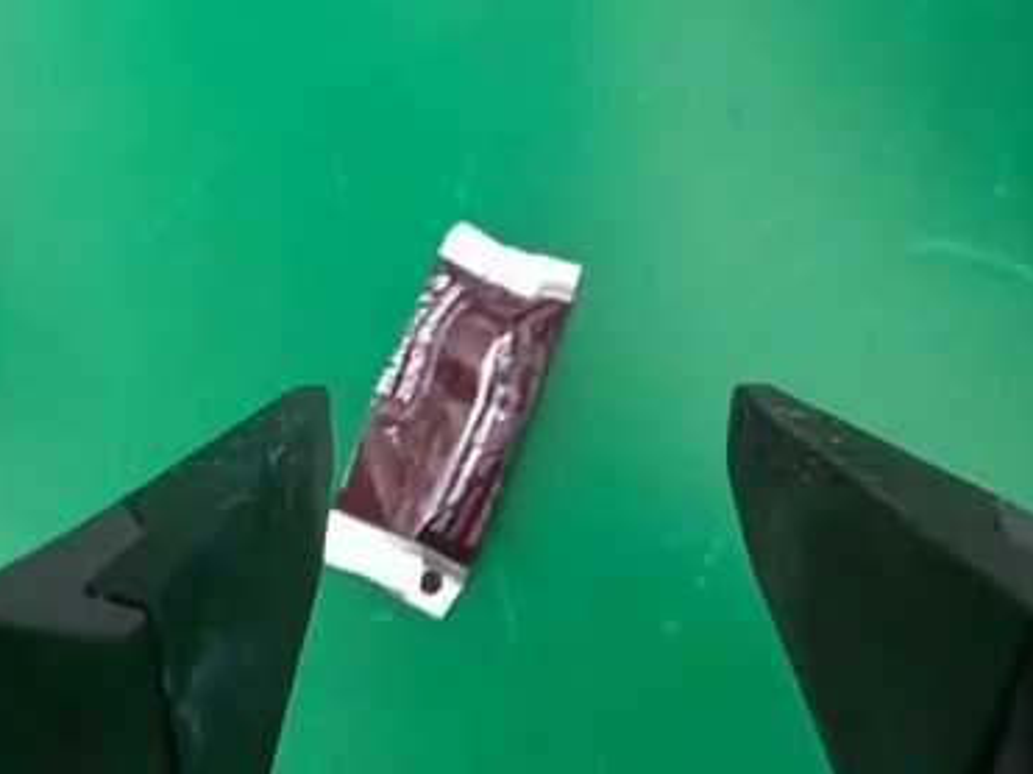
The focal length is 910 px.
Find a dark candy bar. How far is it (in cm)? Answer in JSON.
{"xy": [458, 416], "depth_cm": 18.7}
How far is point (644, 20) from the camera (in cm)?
21.9
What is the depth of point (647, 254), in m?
0.20
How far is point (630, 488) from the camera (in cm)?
18.7
